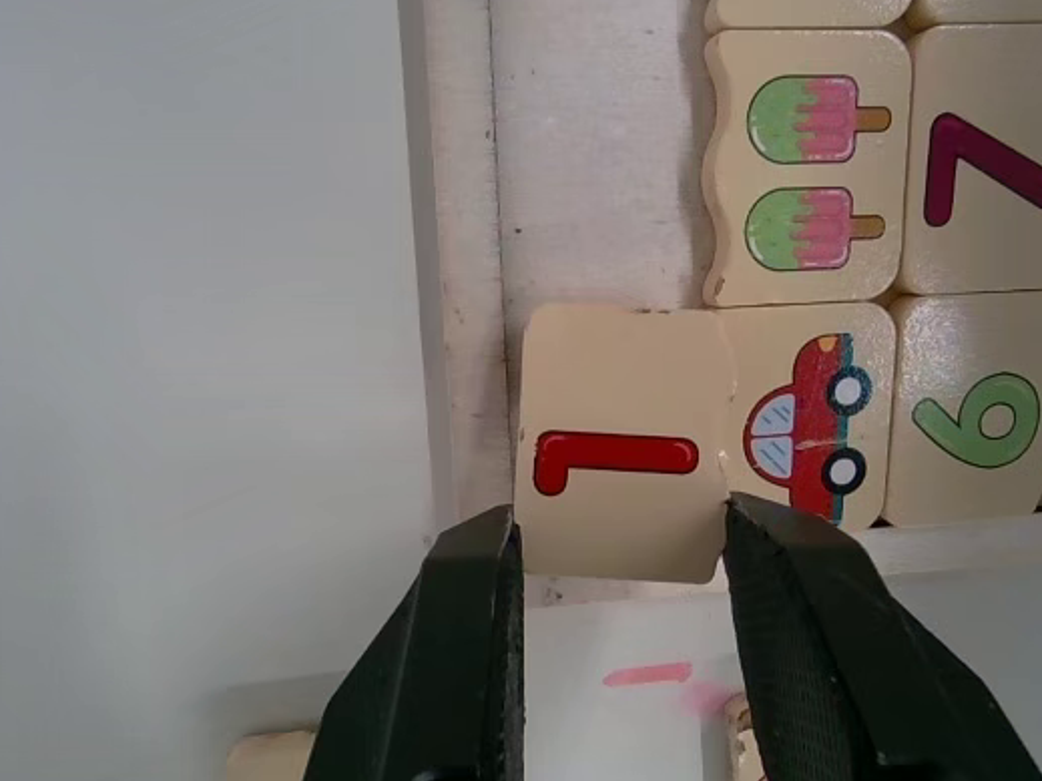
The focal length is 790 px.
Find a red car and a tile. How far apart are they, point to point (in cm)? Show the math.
Red car: at (796, 428), depth ≈ 11.5 cm
Tile: at (996, 137), depth ≈ 10.9 cm
Gap in the image plane ≈ 4.9 cm
Depth gap = 11.5 − 10.9 = 0.6 cm
Distance = √(gap in the image plane² + depth gap²) = √(4.9² + 0.6²) = 4.9 cm
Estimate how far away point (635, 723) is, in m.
0.129
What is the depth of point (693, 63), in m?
0.102
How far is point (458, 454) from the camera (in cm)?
11.2
